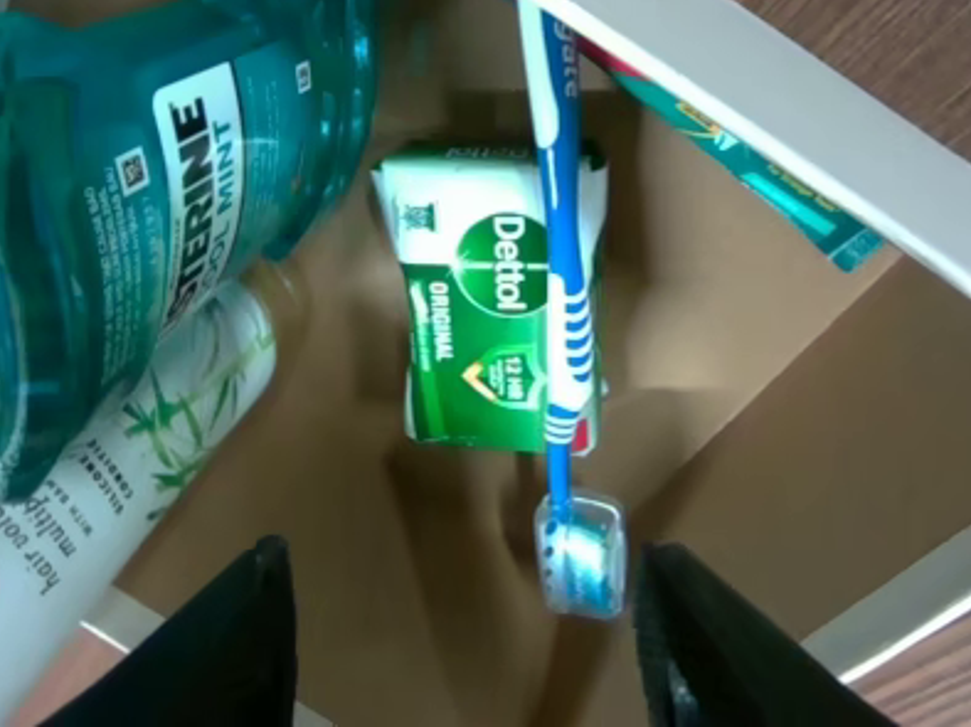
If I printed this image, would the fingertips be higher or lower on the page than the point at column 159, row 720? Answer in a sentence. In the image, the fingertips appear higher than the point at column 159, row 720.
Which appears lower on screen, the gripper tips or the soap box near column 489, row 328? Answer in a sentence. The gripper tips are lower in the frame.
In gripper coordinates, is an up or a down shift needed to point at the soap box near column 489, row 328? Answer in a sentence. In the end effector's frame, pointing straight at the soap box near column 489, row 328 requires the gripper to move down.
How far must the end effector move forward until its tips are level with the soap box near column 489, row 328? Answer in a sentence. Ignoring sideways offset, the soap box near column 489, row 328 is ahead of the fingertips along the gripper's pointing direction by 4 inches.
